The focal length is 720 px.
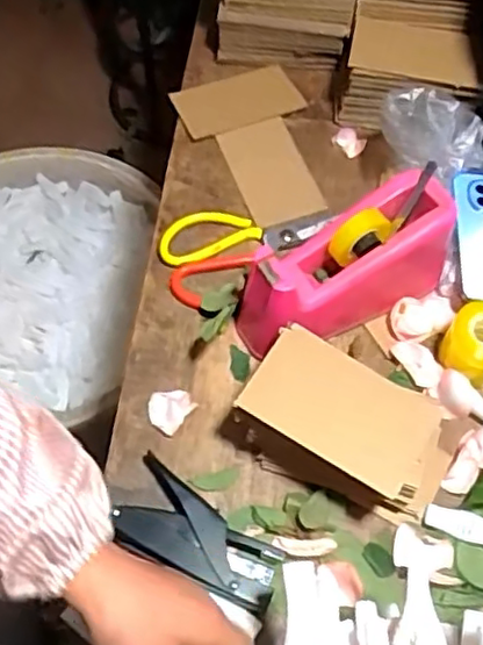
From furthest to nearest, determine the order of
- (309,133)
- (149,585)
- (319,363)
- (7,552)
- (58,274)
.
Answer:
1. (58,274)
2. (309,133)
3. (319,363)
4. (149,585)
5. (7,552)

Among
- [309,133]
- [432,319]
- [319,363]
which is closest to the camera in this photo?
[319,363]

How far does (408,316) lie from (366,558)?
224 millimetres

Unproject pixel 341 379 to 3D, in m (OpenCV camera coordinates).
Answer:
(0.081, 0.045, 0.572)

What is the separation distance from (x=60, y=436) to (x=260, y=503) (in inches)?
7.79

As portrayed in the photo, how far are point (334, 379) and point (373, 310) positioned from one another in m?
0.13

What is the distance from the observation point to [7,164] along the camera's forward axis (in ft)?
4.29

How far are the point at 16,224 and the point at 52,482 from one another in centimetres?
90.9

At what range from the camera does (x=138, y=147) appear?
5.960ft

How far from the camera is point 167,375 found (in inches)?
25.48

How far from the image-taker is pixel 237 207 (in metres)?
0.72

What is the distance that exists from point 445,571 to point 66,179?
1.00 metres

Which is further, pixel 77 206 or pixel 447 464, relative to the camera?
pixel 77 206

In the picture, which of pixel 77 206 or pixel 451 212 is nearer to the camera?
pixel 451 212

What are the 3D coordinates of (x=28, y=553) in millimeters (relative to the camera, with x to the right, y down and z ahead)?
(-123, 133, 419)

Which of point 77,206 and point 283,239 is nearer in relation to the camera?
point 283,239

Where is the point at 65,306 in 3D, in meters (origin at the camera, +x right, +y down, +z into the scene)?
(-0.288, -0.028, 1.181)

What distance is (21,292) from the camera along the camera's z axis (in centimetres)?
119.2

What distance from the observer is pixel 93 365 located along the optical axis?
45.82 inches

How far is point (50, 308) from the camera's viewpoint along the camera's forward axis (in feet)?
3.87

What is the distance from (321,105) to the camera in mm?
817

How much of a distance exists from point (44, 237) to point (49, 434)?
84.0 centimetres

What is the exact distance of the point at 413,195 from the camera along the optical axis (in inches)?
25.15
